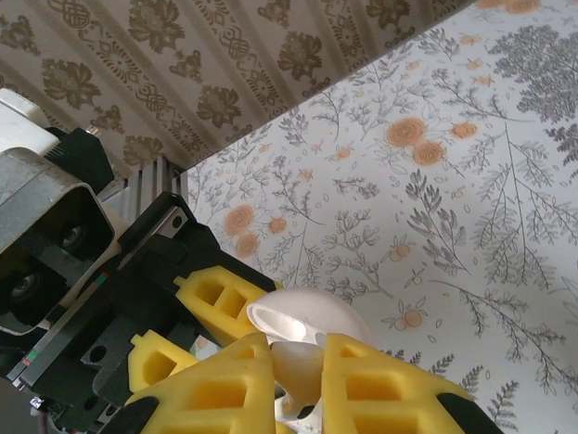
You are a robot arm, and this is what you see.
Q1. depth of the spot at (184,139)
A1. approximately 23 inches

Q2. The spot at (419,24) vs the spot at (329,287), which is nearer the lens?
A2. the spot at (329,287)

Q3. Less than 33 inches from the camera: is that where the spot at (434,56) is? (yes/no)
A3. yes

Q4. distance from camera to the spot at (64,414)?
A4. approximately 5 inches

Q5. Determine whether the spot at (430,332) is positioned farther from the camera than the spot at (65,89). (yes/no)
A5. no

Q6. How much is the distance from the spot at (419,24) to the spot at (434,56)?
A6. approximately 6 inches

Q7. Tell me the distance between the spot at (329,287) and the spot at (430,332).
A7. approximately 4 inches

